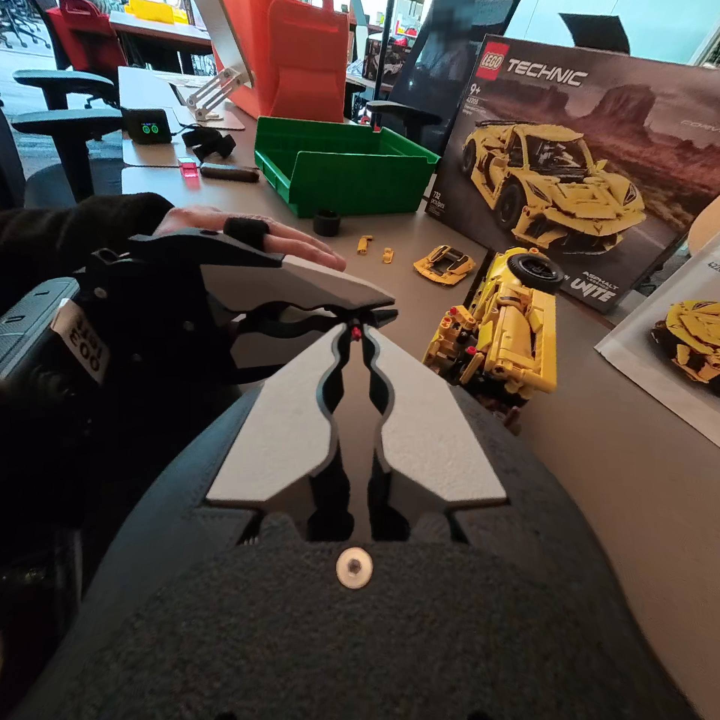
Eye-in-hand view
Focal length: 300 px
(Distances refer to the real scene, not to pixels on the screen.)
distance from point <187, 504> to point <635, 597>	294 mm
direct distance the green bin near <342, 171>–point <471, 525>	555 mm
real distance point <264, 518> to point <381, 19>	5737 mm
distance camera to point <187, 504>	63 mm
